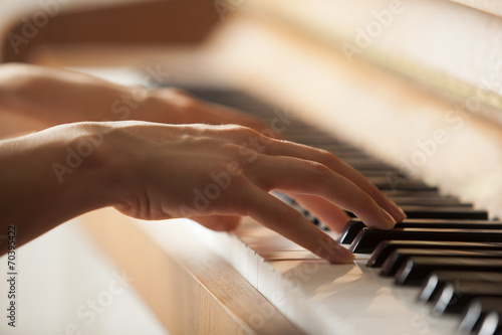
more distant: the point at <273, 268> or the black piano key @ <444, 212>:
the black piano key @ <444, 212>
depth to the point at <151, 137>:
60.7 cm
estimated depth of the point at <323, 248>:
60.3 cm
